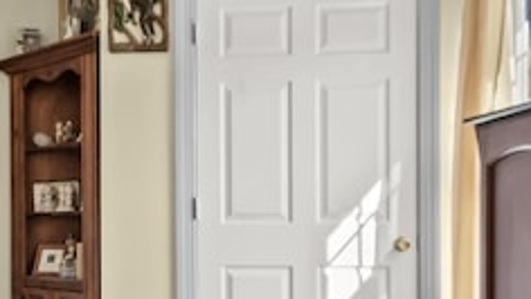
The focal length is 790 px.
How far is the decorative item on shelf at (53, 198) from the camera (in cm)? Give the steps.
Opposite edges: (31, 197), (80, 197)
Physical size: about 25.5 cm
Size in pixels = 80 - 31 = 49 px
Distance = focal length * physical size / size in pixels = 790 * 25.5 / 49 = 411.1 cm
